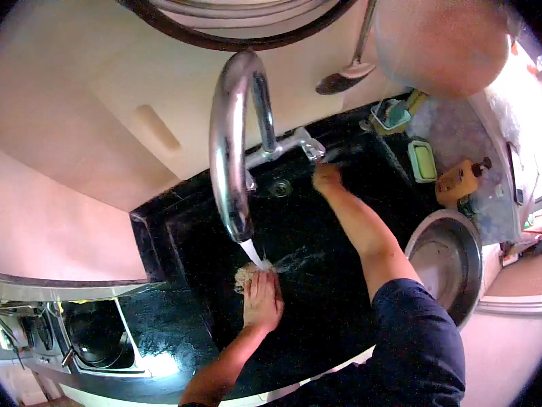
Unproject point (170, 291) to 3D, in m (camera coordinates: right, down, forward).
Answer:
(-0.261, 0.232, 0.465)

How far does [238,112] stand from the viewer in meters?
0.123

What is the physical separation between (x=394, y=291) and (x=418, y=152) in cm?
46.1

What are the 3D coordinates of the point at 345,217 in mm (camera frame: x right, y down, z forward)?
(157, 30, 420)

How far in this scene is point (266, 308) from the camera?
18.28 inches

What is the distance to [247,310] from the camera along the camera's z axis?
47.1 cm

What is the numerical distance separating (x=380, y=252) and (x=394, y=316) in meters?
0.113

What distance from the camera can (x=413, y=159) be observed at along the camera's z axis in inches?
19.19

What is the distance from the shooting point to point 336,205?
45.4cm

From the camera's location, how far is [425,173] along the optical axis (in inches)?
18.64

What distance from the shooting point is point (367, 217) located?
14.82 inches

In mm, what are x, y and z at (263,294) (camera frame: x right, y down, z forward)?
(-16, 226, 486)

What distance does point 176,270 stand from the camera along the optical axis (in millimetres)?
478

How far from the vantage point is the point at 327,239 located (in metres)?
0.572

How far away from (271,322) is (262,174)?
44.0 cm
